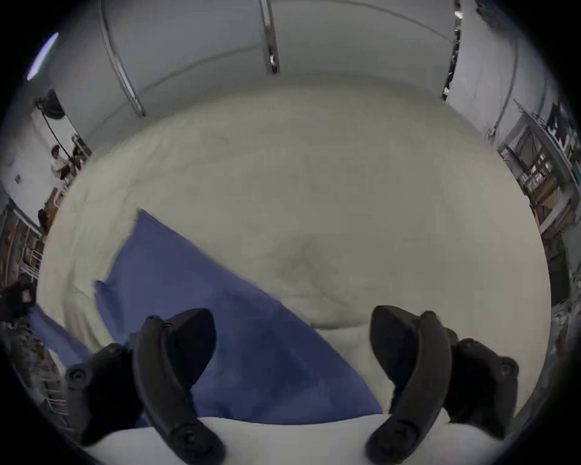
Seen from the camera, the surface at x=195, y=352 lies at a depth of 6.7 cm.
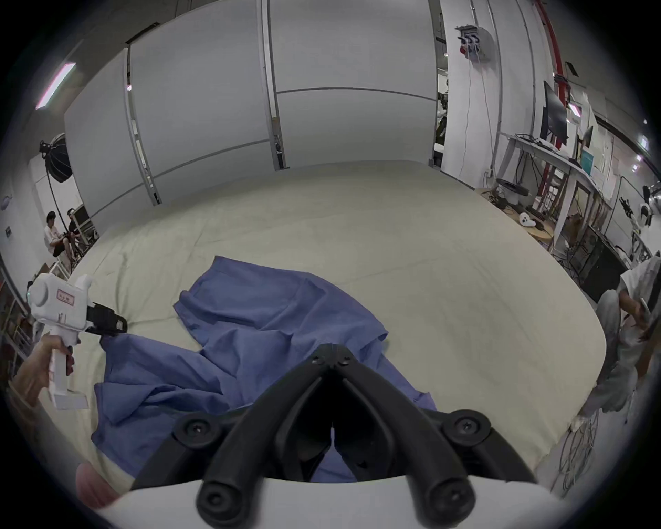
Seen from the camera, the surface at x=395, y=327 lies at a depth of 24.0 cm.
